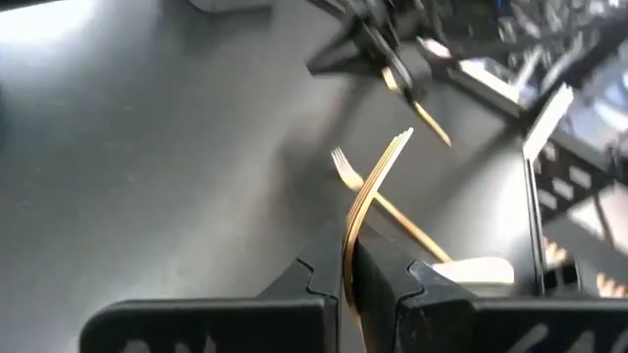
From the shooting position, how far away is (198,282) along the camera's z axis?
24.8 centimetres

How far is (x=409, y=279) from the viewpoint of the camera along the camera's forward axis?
65 mm

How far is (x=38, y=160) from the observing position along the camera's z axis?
0.261 meters

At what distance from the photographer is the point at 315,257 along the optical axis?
0.248 feet

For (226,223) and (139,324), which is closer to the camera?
(139,324)

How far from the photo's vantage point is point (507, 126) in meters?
0.662

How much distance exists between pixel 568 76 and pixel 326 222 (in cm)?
59.5

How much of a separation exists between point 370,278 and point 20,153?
0.318 metres

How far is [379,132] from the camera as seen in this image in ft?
1.547

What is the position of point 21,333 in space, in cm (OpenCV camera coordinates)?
(-18.0, 9.4, 19.2)

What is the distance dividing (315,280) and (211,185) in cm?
26.4

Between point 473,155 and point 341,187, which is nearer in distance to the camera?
point 341,187

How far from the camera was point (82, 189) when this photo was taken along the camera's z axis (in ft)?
0.851

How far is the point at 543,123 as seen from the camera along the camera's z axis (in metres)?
0.613

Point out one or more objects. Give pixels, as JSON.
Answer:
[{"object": "gold fork", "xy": [370, 200]}]

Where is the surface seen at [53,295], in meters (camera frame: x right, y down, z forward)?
(-0.175, 0.077, 0.209)

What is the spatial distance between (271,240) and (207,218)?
0.200 ft

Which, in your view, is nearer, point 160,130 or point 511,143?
point 160,130
